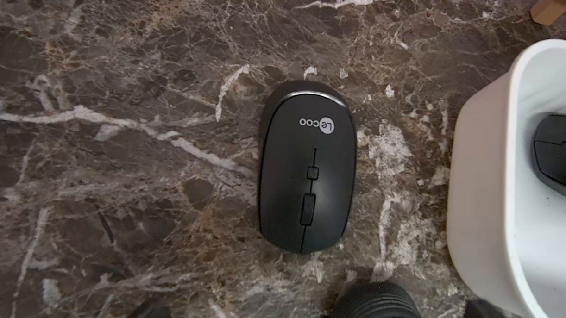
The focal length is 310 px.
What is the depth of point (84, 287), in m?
0.157
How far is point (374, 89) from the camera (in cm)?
22.8
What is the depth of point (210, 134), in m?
0.191
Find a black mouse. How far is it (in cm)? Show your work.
Location: (309, 136)
Opposite edges: (260, 165), (355, 168)
Size in the image = √((355 - 260)² + (168 - 165)²) = 95 px
Actual size ≈ 5.4 cm
Distance = focal length × actual size / size in the image = 310 × 5.4 / 95 = 17.6 cm
